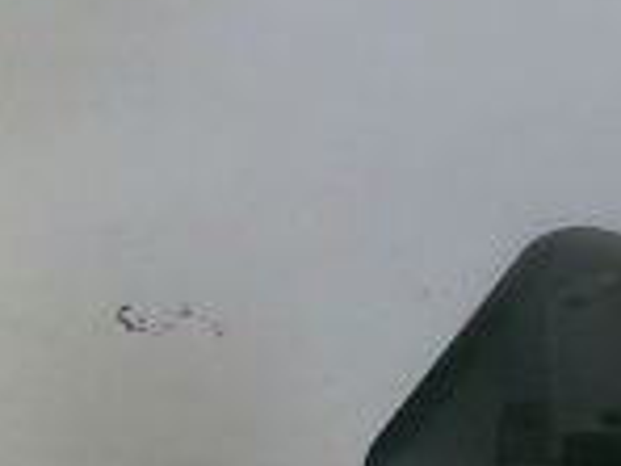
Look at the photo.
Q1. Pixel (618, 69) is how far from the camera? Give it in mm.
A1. Depth: 281 millimeters.

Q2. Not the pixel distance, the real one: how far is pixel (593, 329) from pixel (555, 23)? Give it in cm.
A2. I get 24.4 centimeters.

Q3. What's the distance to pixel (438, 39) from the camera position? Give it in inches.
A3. The depth is 12.5 inches.

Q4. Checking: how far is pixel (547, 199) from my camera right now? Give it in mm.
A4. 236 millimeters from the camera.

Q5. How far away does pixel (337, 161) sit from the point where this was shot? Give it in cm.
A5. The depth is 27.1 centimeters.

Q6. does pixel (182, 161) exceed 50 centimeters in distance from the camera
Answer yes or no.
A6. no

